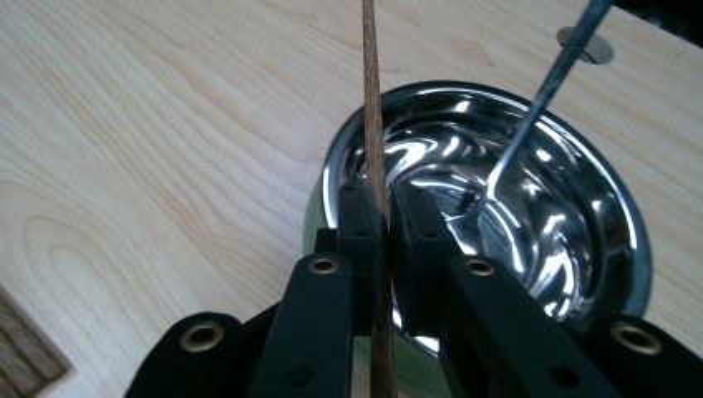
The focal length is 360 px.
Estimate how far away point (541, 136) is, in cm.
17.9
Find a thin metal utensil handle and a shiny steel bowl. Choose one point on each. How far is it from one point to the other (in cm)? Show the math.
Thin metal utensil handle: pixel (547, 90), depth ≈ 17.5 cm
Shiny steel bowl: pixel (559, 228), depth ≈ 17.3 cm
Difference in the image plane ≈ 6.7 cm
Depth difference = 17.5 - 17.3 = 0.2 cm
Total distance = √(difference in the image plane² + depth difference²) = √(6.7² + 0.2²) = 6.7 cm
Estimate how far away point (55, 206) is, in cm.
17.9
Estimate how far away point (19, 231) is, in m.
0.171
